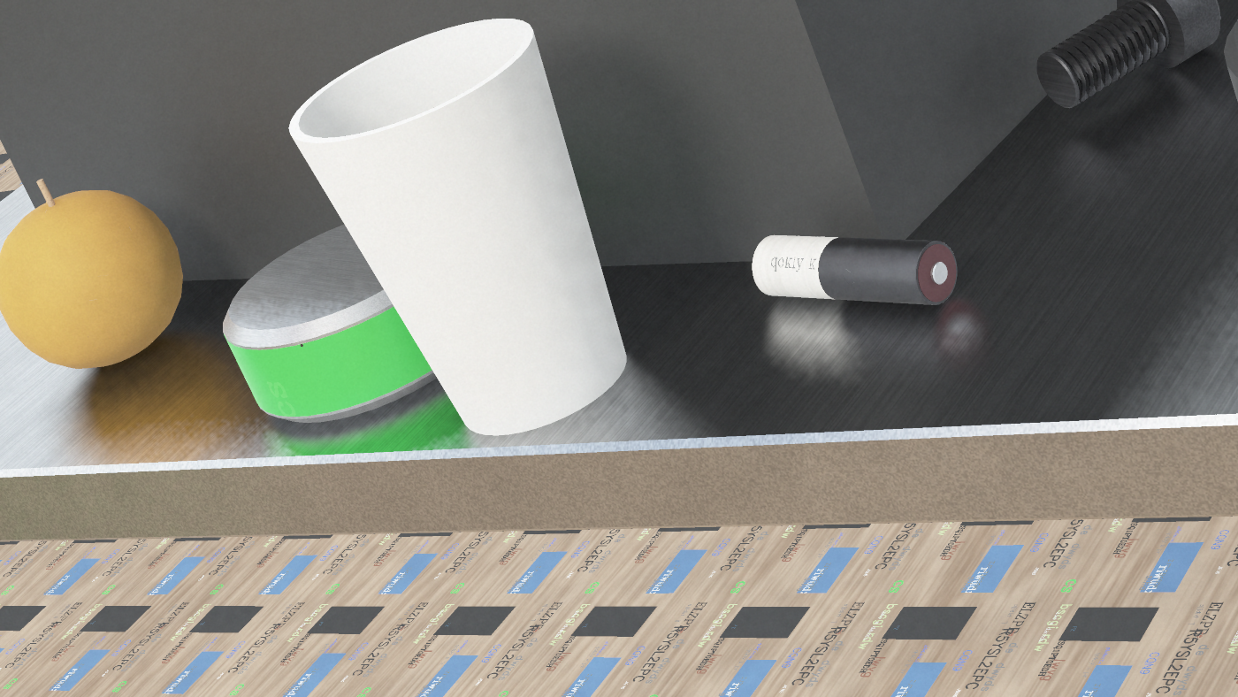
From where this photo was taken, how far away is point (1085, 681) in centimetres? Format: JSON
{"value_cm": 194}
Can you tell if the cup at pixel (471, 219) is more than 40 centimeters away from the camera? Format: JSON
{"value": true}
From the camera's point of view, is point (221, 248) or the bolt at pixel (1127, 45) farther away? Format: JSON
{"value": "point (221, 248)"}
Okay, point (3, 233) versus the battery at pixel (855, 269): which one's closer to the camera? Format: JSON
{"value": "battery at pixel (855, 269)"}
